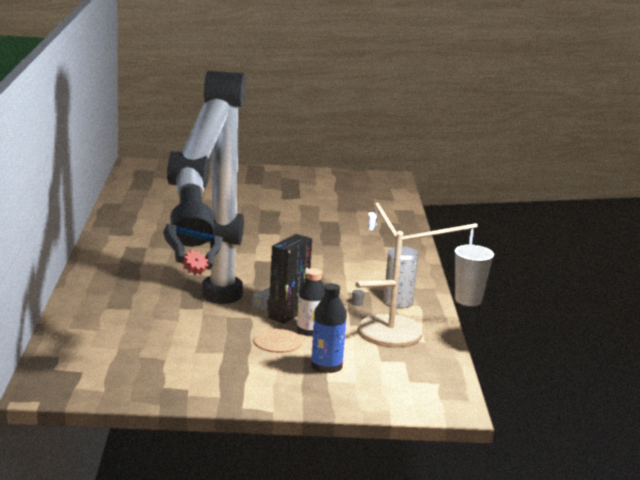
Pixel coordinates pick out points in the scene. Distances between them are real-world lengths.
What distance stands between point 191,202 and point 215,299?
0.34 meters

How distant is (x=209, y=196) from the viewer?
3.02 meters

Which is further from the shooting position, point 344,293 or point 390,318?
point 344,293

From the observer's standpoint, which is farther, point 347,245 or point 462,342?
point 347,245

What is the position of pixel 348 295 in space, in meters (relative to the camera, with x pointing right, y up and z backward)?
(0.063, -0.123, -2.477)

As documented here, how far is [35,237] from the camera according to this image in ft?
7.22

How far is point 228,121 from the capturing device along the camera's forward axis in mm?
2227

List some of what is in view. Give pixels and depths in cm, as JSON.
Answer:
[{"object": "cup", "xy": [472, 274], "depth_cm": 216.8}, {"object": "box", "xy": [288, 276], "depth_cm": 228.8}]

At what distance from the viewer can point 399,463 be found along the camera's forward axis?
10.931 feet

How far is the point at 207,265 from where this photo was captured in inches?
80.78

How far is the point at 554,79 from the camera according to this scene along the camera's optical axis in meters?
5.42

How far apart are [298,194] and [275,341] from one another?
2.974 ft

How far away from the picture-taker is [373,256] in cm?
269.8

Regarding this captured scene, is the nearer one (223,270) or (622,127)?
(223,270)

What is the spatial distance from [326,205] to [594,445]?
121.3 centimetres

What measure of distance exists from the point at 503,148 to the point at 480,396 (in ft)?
11.57

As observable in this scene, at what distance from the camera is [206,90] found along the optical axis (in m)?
2.19

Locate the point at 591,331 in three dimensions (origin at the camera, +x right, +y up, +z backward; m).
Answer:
(1.032, -0.348, -4.263)
